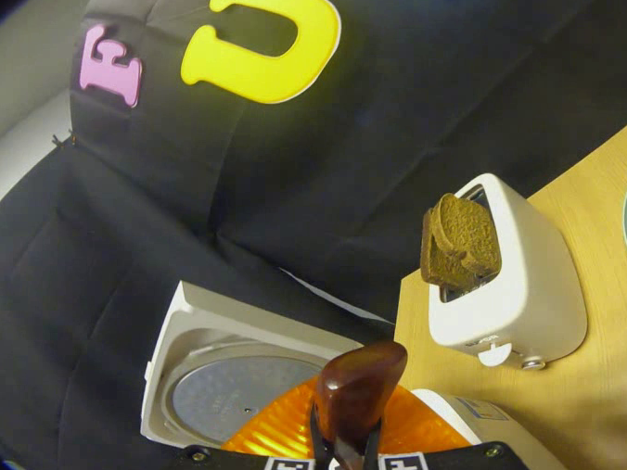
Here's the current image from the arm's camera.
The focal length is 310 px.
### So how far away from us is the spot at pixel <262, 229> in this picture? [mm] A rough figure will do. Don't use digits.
Seven hundred thirteen millimetres

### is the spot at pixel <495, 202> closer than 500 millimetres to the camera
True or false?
True

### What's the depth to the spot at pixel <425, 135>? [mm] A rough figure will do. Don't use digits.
Four hundred sixty-five millimetres

